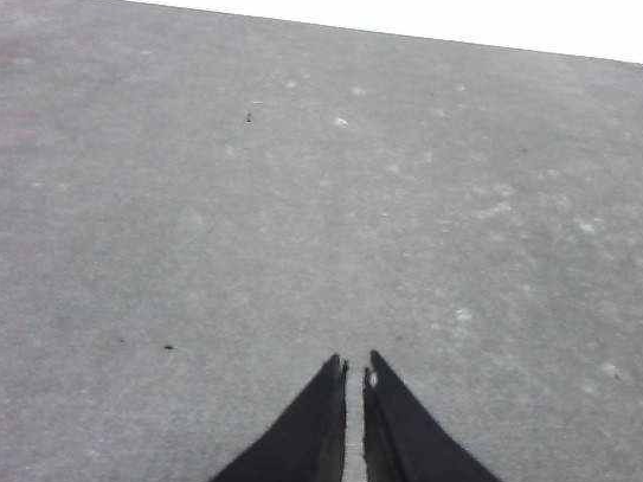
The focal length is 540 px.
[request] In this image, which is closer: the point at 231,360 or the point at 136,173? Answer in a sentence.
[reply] When the point at 231,360 and the point at 136,173 are compared by distance to the camera, the closer is the point at 231,360.
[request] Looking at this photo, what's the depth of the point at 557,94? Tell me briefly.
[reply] The depth at the point at 557,94 is 581 mm.
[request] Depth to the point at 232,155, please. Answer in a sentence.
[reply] The distance from the camera to the point at 232,155 is 406 mm.
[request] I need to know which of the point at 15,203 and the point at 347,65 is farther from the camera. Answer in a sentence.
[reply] Of the point at 15,203 and the point at 347,65, the more remote from the camera is the point at 347,65.
